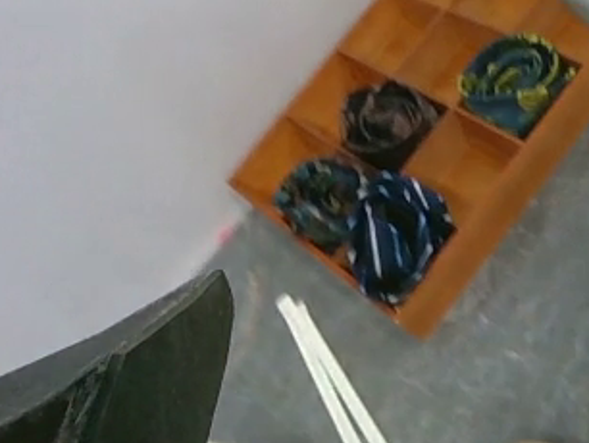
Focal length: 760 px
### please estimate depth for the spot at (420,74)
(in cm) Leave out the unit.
71.0

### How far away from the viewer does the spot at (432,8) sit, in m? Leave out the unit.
0.717

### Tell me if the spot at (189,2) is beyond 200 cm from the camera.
no

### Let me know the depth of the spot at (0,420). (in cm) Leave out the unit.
8.5

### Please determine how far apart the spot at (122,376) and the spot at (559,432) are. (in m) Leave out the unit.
0.476

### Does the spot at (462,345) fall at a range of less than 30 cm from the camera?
no

